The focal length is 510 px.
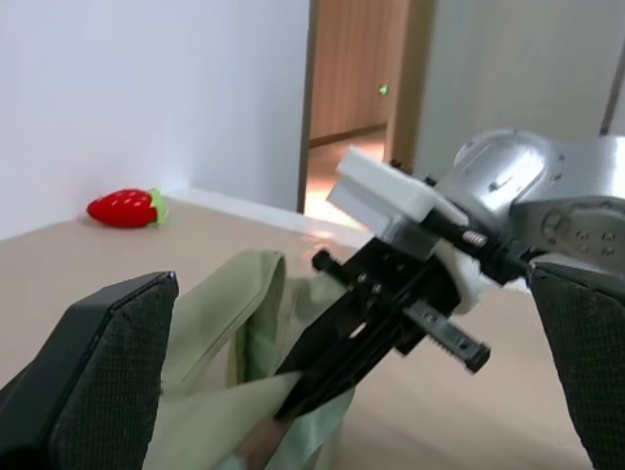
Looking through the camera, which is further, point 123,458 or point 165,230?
point 165,230

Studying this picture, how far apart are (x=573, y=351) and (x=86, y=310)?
0.261ft

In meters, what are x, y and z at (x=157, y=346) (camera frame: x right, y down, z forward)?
(-0.027, 0.020, 0.089)

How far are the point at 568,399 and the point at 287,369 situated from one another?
0.645 feet

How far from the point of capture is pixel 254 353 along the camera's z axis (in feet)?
0.966

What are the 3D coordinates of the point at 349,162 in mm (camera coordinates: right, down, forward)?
(17, -34, 240)

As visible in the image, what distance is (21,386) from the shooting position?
2.43 inches

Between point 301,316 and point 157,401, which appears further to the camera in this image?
point 301,316

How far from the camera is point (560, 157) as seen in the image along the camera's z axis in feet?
0.898

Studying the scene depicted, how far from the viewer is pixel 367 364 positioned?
0.270 m

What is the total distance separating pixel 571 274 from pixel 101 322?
78mm

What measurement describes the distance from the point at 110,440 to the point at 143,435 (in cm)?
1.3

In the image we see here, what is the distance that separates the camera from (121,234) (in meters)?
0.763

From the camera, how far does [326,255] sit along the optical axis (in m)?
0.287

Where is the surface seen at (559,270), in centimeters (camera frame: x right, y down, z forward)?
(4.6, 0.7, 9.5)

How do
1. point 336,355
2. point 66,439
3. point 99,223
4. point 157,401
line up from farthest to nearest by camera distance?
1. point 99,223
2. point 336,355
3. point 157,401
4. point 66,439

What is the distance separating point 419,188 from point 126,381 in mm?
182

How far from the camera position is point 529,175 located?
26.7 centimetres

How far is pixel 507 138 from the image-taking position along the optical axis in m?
0.284

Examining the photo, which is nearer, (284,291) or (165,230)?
(284,291)

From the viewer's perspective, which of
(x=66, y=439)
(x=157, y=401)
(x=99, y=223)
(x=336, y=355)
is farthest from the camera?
(x=99, y=223)

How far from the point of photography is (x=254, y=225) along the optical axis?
0.840 meters

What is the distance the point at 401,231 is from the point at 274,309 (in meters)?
0.092
